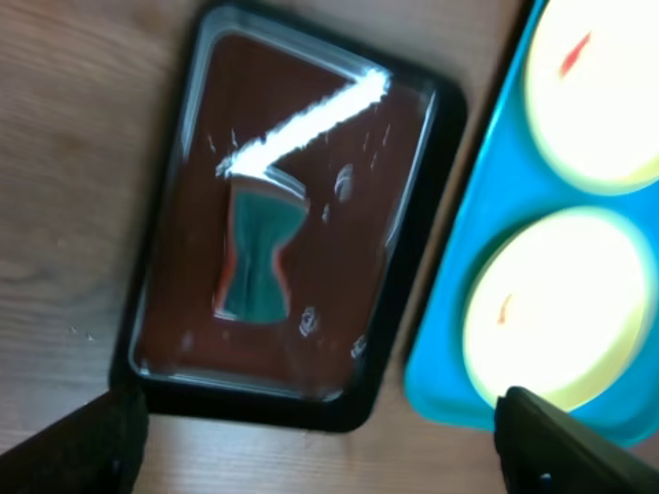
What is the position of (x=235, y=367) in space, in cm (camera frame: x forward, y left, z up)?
(33.7, 7.1, -9.1)

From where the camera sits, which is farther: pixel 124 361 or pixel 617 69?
pixel 617 69

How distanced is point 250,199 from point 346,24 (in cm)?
13.9

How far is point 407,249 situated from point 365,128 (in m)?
0.097

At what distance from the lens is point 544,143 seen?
0.356m

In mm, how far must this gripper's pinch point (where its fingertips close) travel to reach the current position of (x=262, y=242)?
235

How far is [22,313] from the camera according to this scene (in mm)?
294

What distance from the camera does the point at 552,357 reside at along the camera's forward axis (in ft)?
1.358

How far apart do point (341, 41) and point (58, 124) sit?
0.631 ft

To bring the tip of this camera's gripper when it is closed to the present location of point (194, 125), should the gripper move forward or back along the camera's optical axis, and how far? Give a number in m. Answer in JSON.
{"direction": "forward", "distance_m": 0.198}

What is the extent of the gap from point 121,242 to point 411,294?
21.7cm

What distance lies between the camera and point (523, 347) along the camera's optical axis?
1.322 ft

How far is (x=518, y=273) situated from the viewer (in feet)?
1.260

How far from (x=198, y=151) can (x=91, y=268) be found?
0.354 ft

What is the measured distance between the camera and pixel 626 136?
14.99 inches

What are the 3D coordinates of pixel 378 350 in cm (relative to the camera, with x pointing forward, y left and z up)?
(35.5, -3.9, -8.2)

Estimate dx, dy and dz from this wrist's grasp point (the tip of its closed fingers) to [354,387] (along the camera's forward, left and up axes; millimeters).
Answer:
(267, -23, -80)

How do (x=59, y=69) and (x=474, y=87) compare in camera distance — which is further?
(x=474, y=87)

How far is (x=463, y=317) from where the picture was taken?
38.2cm

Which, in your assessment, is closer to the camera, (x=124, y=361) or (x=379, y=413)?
(x=124, y=361)

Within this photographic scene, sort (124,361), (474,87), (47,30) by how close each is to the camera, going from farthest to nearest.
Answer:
(474,87), (124,361), (47,30)

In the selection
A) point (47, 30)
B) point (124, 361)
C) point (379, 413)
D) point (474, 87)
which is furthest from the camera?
point (379, 413)

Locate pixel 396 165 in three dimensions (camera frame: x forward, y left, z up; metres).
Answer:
(0.337, -0.050, 0.062)

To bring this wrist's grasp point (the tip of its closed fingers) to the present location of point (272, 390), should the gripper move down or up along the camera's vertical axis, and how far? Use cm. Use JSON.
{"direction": "down", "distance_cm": 7.9}

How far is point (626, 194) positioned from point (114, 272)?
0.430 meters

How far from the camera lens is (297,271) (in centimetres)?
33.4

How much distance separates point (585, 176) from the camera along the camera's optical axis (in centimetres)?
37.4
